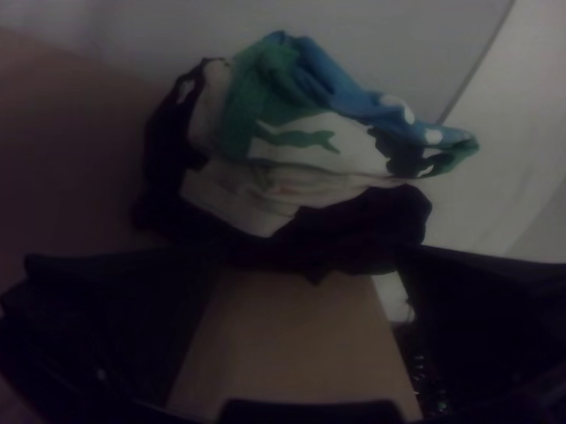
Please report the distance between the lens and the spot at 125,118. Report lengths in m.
0.332 m.
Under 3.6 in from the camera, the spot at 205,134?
No.
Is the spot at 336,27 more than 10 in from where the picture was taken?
Yes.
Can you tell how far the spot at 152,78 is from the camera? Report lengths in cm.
56.4 cm.
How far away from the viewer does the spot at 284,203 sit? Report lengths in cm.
20.2 cm.
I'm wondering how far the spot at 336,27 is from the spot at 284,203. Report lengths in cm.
53.7 cm.
